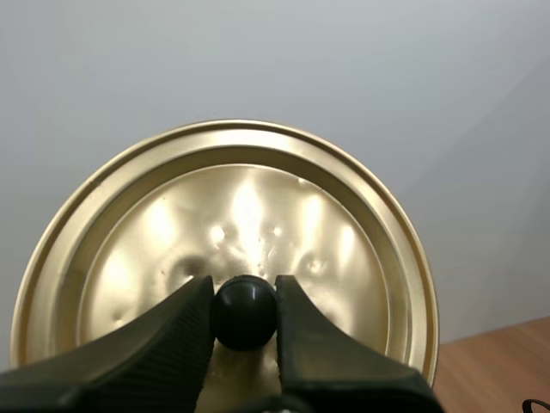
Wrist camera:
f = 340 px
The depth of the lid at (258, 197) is 17cm.
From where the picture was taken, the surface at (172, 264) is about 15cm away.
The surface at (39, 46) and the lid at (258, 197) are 33cm apart.
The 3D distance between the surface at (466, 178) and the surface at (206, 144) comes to 52cm.
